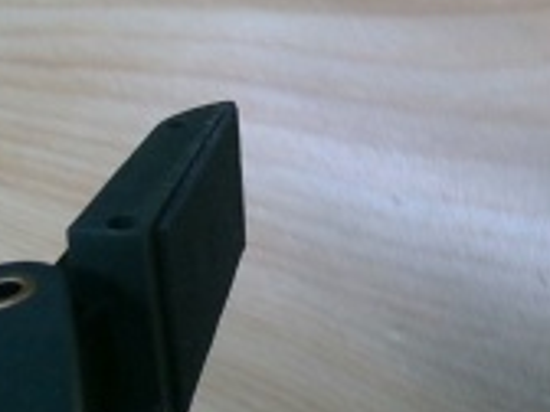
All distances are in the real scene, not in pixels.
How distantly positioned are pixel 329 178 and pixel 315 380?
4.2 cm

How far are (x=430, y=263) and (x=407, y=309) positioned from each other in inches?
0.41

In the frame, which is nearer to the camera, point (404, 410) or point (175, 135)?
point (175, 135)

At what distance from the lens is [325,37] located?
0.171 meters

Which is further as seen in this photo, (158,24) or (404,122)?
(158,24)

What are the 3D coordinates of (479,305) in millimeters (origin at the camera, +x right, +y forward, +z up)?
(40, 136, -19)

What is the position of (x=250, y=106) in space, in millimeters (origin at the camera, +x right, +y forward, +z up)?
(-5, 167, 23)

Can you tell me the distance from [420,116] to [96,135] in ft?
0.249

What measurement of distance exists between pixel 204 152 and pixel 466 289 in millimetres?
71

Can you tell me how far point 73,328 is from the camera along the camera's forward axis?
0.067m

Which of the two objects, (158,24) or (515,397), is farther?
(158,24)

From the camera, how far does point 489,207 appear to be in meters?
0.143

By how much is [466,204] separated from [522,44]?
4.3cm

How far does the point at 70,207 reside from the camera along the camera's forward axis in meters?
0.167

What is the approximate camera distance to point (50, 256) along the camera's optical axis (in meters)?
0.163

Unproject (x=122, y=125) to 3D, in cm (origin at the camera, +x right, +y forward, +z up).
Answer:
(-3.5, 17.4, 1.9)

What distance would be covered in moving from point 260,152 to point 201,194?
7.7 centimetres

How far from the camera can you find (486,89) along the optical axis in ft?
0.508

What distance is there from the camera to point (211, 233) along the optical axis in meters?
0.091

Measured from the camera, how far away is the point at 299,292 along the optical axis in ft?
0.481

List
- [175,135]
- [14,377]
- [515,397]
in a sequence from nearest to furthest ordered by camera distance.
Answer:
[14,377]
[175,135]
[515,397]

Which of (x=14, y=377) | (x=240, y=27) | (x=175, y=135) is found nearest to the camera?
(x=14, y=377)

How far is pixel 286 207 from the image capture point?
15.5cm
